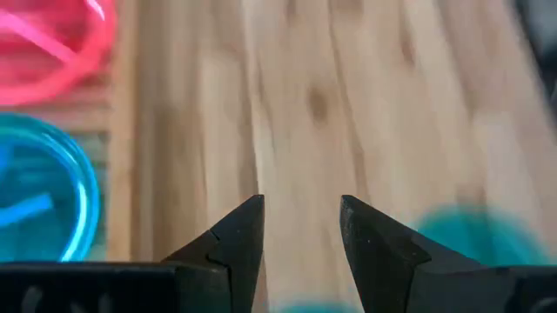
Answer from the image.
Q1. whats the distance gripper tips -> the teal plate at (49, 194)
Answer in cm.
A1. About 22.4 cm.

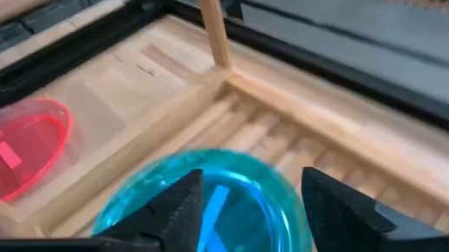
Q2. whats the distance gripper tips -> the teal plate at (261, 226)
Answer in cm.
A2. About 11.6 cm.

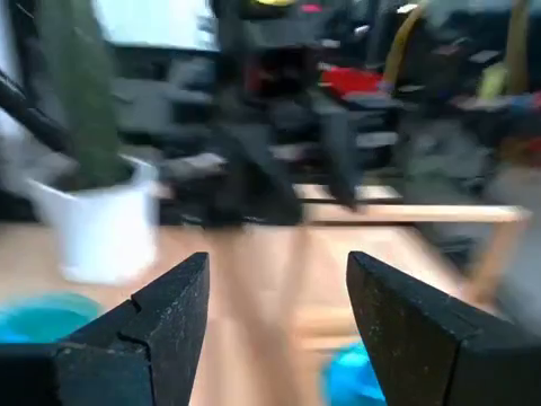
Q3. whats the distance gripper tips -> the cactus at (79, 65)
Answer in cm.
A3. About 37.4 cm.

